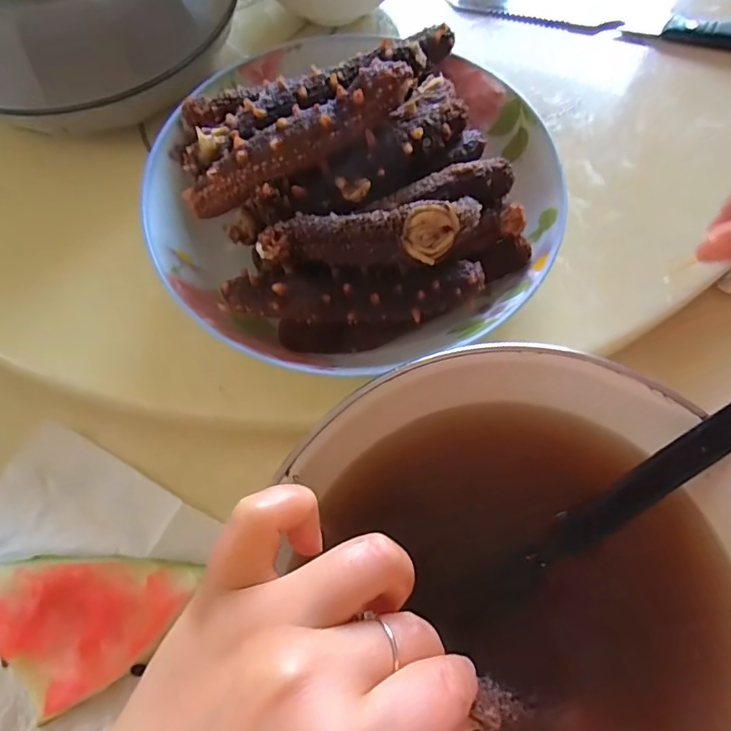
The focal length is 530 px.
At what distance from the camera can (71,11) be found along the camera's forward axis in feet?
0.800

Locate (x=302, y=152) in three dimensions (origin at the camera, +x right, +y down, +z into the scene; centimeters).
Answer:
(-2.6, -8.8, 22.0)

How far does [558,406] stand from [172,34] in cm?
25.5

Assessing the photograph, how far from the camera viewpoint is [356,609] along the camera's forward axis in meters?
0.150

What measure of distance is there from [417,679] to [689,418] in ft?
0.463

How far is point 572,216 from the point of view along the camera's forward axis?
11.45 inches

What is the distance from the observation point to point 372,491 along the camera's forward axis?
0.232 meters

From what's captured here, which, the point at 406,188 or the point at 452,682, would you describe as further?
the point at 406,188

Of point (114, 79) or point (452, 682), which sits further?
point (114, 79)

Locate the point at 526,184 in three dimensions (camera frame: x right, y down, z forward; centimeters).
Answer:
(8.1, -9.1, 26.7)

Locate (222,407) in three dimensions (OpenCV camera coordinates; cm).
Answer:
(-7.0, 2.1, 25.9)

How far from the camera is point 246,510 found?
155 mm

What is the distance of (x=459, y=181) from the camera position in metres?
0.230

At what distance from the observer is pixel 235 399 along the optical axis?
0.845ft

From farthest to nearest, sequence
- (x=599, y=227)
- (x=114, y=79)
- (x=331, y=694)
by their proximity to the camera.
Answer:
(x=599, y=227) > (x=114, y=79) > (x=331, y=694)

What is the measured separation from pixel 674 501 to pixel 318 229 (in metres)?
0.184

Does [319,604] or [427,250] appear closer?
[319,604]

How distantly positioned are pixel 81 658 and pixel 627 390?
25.6 cm

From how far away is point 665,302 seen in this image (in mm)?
268

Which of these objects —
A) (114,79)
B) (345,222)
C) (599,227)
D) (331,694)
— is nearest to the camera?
(331,694)

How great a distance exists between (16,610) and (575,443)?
0.255 m

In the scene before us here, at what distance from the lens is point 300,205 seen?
222mm

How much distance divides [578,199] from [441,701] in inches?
10.08
